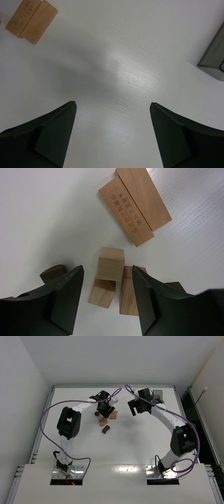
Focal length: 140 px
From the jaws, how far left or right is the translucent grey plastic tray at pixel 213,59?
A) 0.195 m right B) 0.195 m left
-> A
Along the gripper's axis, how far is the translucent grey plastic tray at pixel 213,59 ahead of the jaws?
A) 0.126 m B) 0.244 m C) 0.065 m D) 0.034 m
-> A
